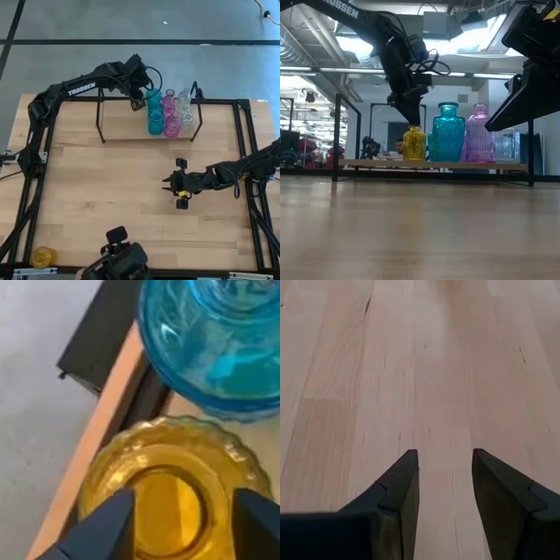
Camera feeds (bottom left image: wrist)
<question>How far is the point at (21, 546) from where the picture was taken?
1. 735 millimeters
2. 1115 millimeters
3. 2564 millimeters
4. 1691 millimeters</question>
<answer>2</answer>
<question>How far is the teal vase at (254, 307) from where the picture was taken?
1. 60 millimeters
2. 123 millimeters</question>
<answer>2</answer>
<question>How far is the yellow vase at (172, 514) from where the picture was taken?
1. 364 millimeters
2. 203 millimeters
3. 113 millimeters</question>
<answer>3</answer>
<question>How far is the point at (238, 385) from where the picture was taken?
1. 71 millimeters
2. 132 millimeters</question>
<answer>2</answer>
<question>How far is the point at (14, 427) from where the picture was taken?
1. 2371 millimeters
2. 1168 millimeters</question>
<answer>2</answer>
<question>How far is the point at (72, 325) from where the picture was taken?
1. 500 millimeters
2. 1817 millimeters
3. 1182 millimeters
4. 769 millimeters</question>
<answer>3</answer>
